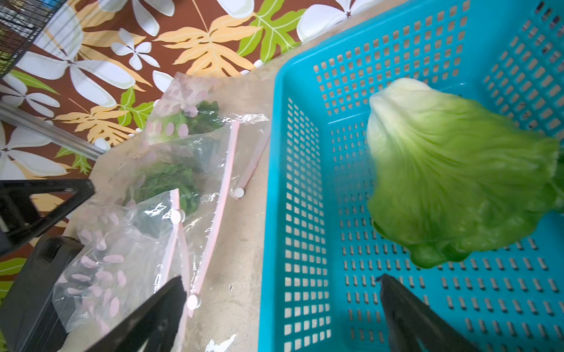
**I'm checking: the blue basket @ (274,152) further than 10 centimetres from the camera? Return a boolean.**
true

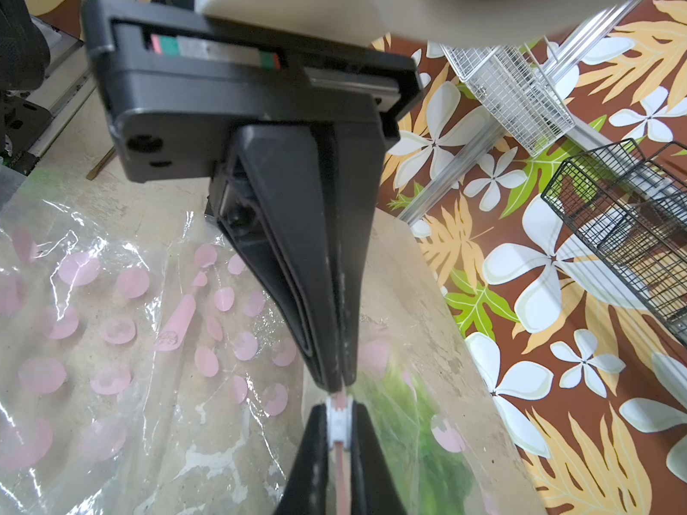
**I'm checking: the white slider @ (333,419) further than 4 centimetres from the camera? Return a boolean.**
true

